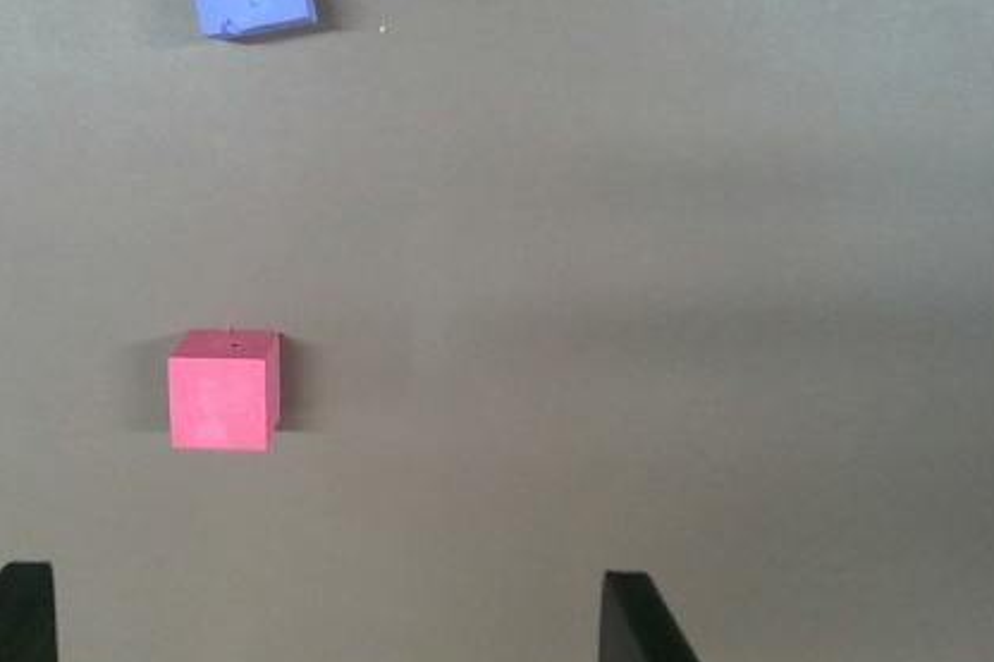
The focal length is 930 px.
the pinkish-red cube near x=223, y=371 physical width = 65 mm
